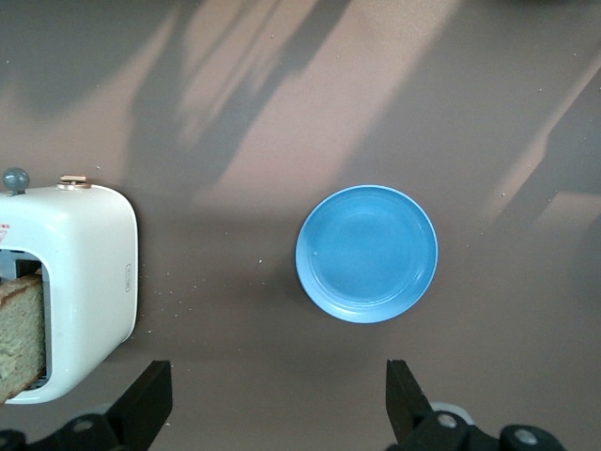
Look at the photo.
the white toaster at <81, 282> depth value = 37.8 centimeters
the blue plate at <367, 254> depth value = 52.8 centimeters
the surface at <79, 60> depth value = 47.5 centimeters
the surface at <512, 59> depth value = 49.1 centimeters
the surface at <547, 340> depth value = 56.7 centimeters
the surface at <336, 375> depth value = 56.7 centimeters
